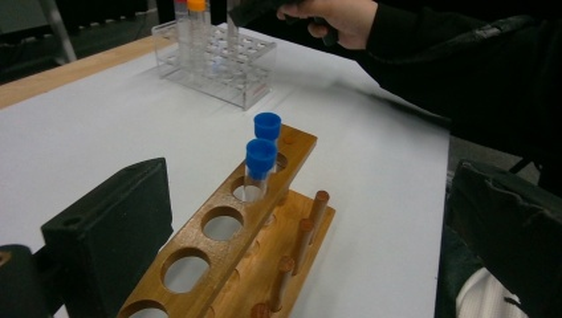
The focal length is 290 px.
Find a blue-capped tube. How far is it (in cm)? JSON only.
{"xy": [260, 147], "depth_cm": 15.7}
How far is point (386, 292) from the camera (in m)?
0.227
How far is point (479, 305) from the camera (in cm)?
25.7
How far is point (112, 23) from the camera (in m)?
2.211
